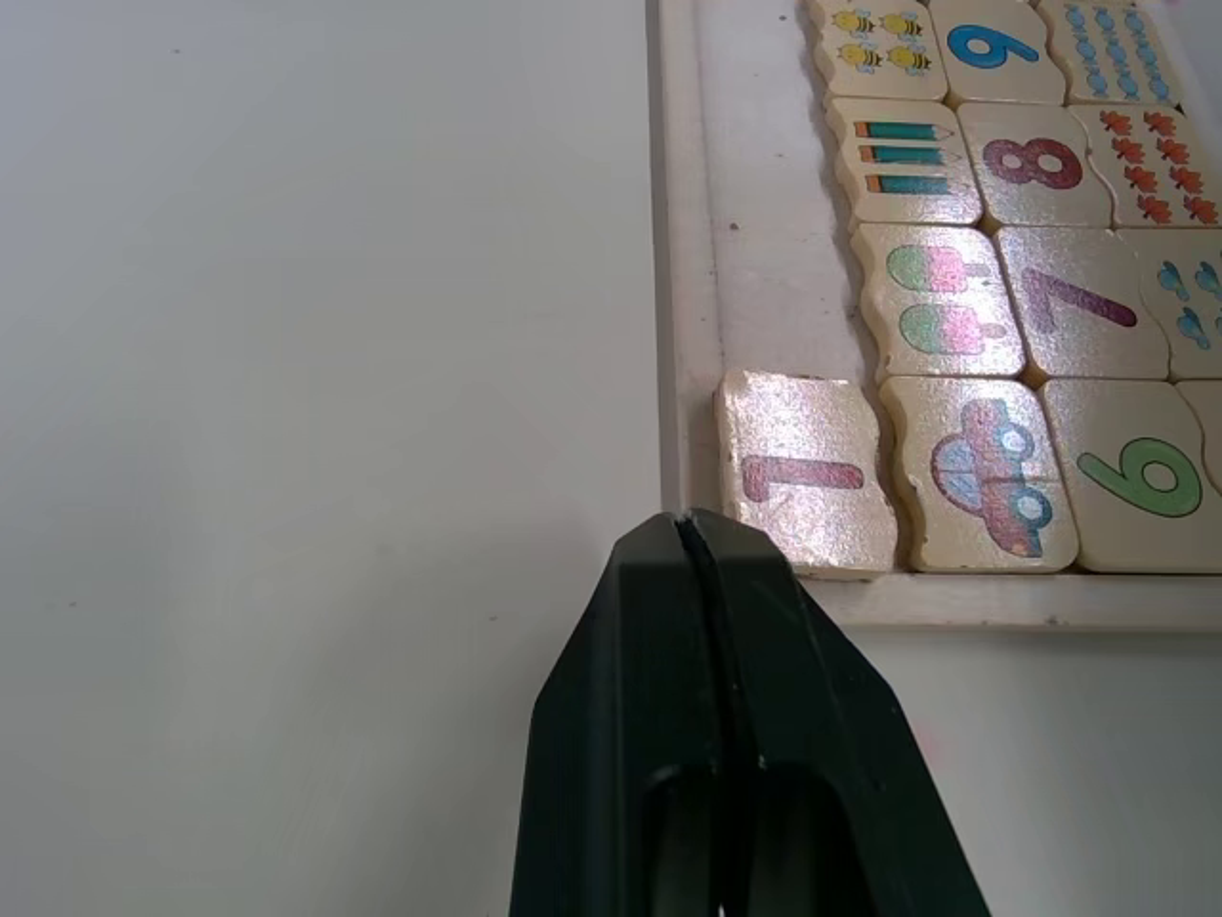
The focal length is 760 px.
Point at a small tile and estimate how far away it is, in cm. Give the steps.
Location: (799, 438)
Edges: (721, 480), (876, 469)
Span in pixels = √((876 - 721)² + (480 - 469)²) = 155 px
Real span ≈ 2.7 cm
Depth = focal length × real span / span in pixels = 760 × 2.7 / 155 = 13.2 cm
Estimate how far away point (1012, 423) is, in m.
0.132
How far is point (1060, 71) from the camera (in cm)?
17.6
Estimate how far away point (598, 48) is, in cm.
17.4
